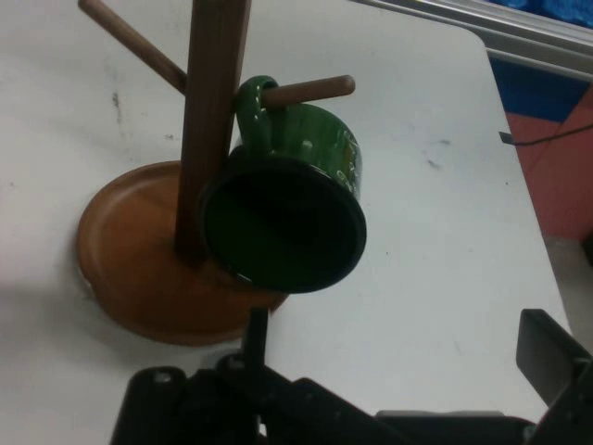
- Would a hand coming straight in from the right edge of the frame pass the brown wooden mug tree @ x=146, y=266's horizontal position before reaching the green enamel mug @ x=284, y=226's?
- No.
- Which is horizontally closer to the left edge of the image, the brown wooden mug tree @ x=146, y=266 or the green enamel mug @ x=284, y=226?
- The brown wooden mug tree.
